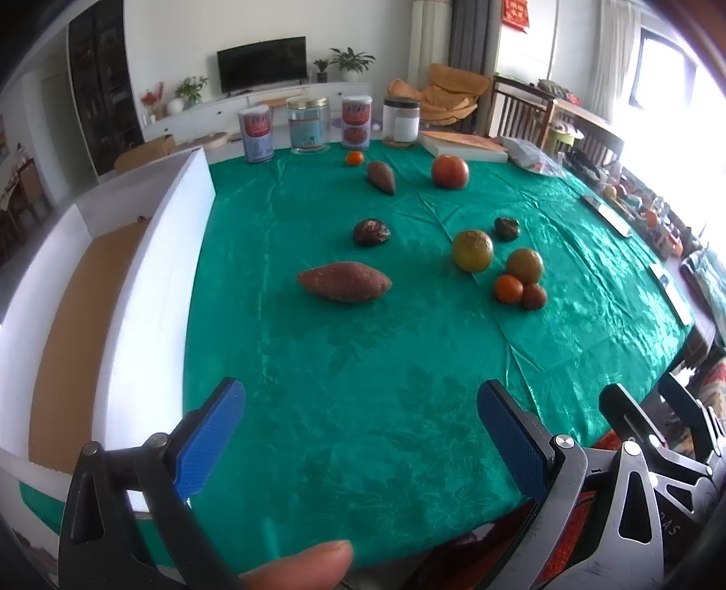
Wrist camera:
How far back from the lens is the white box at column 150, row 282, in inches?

about 7.4 inches

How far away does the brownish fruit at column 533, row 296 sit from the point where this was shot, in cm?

about 26.9 centimeters

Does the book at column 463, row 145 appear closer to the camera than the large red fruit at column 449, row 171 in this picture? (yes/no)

no

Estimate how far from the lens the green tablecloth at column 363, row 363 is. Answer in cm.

about 24.2 centimeters

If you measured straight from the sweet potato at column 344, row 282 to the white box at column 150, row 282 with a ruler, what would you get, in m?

about 0.178 meters

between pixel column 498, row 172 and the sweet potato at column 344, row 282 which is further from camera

pixel column 498, row 172

